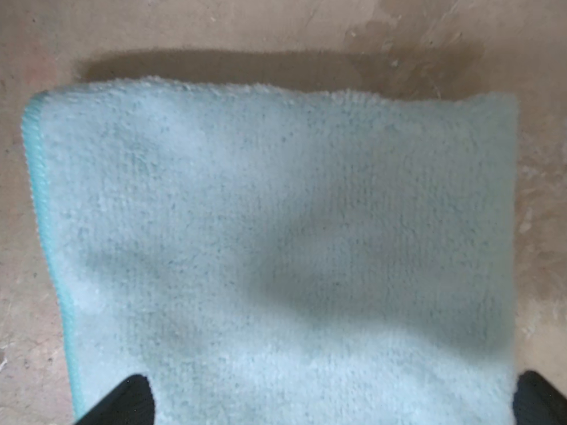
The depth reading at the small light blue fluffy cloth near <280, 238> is 12.4 centimetres.
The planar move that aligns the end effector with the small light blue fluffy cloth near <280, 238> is 1.7 centimetres left and 1.6 centimetres up.
